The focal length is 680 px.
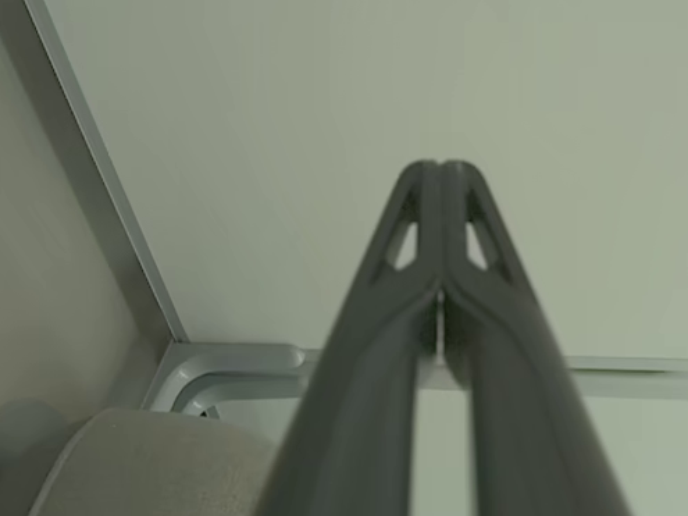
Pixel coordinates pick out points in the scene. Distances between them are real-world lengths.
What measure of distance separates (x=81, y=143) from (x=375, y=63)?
0.411 m

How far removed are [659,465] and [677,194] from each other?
0.501m

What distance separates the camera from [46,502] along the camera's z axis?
0.673m

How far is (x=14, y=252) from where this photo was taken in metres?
0.749

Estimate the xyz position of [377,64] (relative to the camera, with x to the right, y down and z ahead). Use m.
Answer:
(0.032, -0.180, 0.616)

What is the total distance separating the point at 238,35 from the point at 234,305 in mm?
378

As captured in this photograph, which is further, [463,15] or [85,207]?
[85,207]

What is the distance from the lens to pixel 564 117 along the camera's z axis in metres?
0.614

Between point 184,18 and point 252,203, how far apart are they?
222 millimetres

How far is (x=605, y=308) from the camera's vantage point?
783 millimetres

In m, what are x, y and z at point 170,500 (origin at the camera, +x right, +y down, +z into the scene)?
(-0.150, 0.211, 0.658)

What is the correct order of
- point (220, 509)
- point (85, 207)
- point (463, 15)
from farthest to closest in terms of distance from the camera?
1. point (85, 207)
2. point (220, 509)
3. point (463, 15)

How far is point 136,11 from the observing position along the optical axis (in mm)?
625

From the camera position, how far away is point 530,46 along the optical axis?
570 mm

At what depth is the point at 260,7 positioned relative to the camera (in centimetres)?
59.8

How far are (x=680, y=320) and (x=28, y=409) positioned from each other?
0.731 metres

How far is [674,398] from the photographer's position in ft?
2.856

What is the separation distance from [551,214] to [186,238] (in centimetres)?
41.8

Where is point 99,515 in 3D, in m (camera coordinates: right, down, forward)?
(-0.210, 0.221, 0.653)

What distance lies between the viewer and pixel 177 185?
2.519 ft

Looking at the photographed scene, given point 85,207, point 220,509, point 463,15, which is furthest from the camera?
point 85,207
